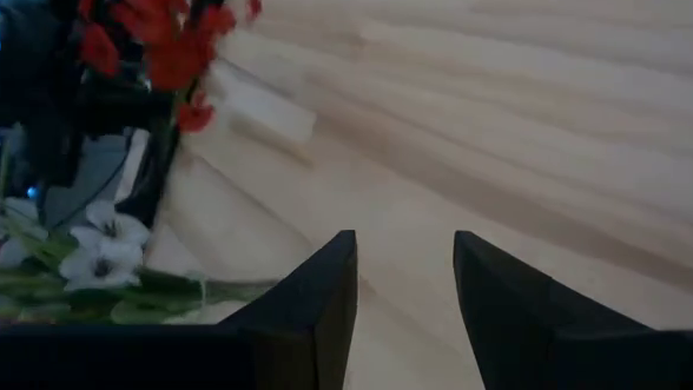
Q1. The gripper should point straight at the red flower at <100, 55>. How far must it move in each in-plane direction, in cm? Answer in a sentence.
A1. Move 29.6 cm to the left and 3.8 cm up to align with the red flower at <100, 55>.

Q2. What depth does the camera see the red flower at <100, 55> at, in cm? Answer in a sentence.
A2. I'd say 40.0 cm.

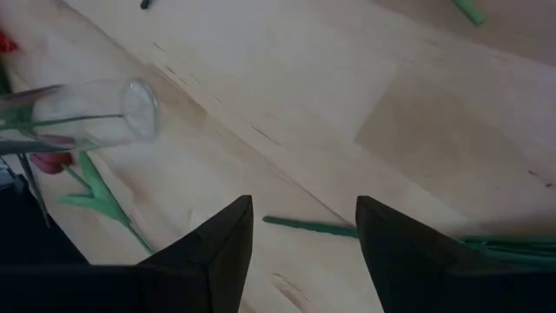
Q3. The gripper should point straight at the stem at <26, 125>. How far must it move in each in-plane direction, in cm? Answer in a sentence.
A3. Move 18.9 cm to the left and 0.8 cm up to align with the stem at <26, 125>.

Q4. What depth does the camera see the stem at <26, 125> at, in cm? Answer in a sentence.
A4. I'd say 19.7 cm.

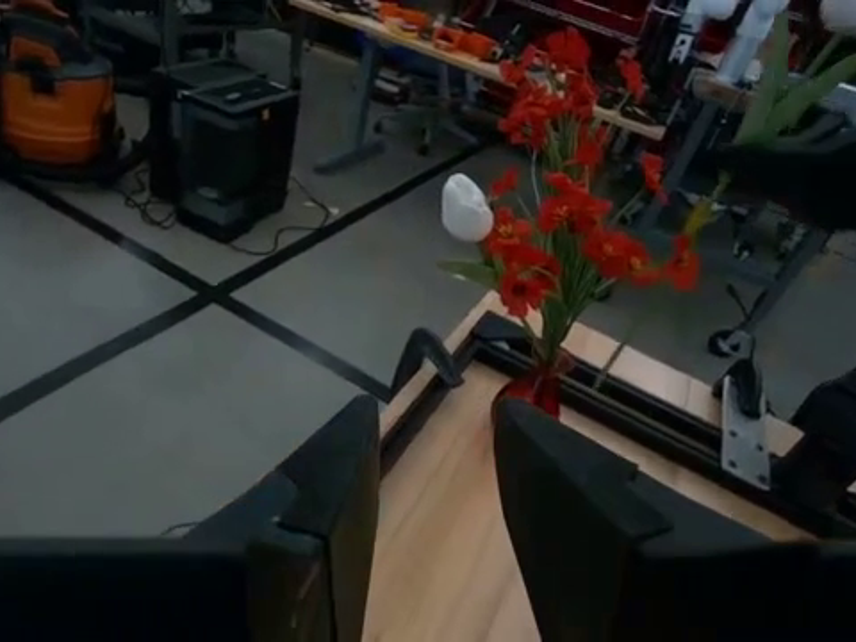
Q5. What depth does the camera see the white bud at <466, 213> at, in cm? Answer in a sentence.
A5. I'd say 37.5 cm.

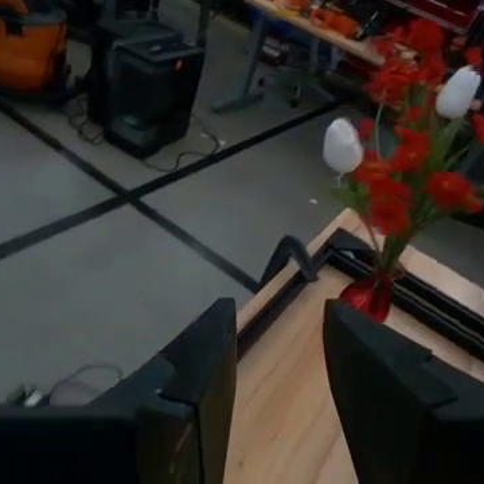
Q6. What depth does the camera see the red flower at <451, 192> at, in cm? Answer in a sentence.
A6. I'd say 40.2 cm.

